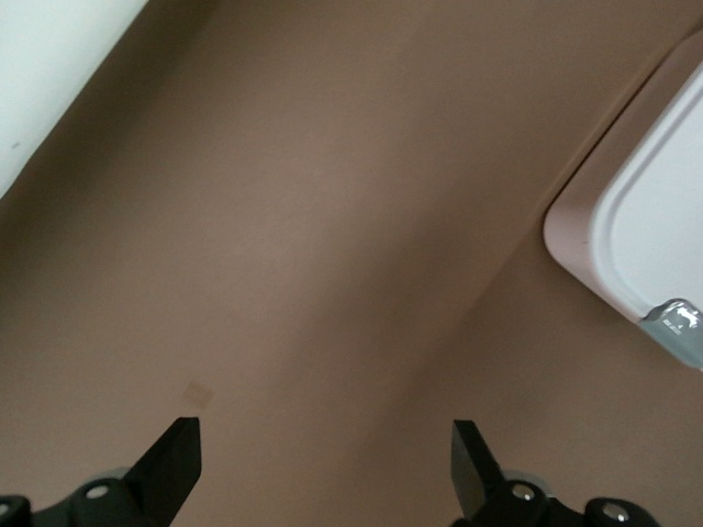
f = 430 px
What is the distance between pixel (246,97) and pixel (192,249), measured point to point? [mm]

I'd say 162 mm.

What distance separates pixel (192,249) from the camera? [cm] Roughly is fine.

Its depth is about 43 cm.

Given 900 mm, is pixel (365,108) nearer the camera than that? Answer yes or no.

Yes

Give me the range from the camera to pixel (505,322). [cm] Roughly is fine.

Around 46 cm.

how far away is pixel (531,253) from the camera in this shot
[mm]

452 mm.

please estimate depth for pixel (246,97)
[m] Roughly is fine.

0.42 m or so.

